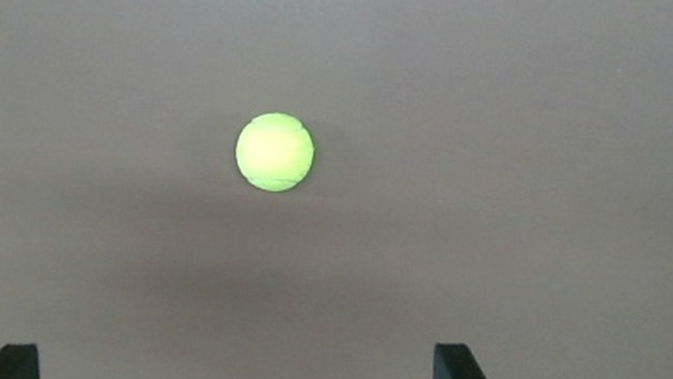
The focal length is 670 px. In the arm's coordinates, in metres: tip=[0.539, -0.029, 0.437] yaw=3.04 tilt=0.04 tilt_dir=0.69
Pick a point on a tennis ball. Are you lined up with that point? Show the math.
Tennis ball: pixel (272, 145)
Where the gripper would land: (283, 119)
Error right in the picture ≈ -0.008 m
Error up in the picture ≈ -0.019 m
Picture right, in the arm's axes = (cos(yaw), sin(yaw)) = (cos(3.04), sin(3.04)) = (-0.995, 0.101)
Picture up, in the arm's axes = (-sin(yaw), cos(yaw)) = (-0.101, -0.995)
Move = error right × picture right + error up × picture up = -0.008 × (-0.995, 0.101) + (-0.019) × (-0.101, -0.995) = (0.010, 0.018) m
Goal = tip + move = (0.539, -0.029) + (0.010, 0.018) = (0.549, -0.011) m
Length of the move = √(0.010² + 0.018²) = 0.021 m
Lined up (within 0.02 m)? 0.021 ≥ 0.02, so no
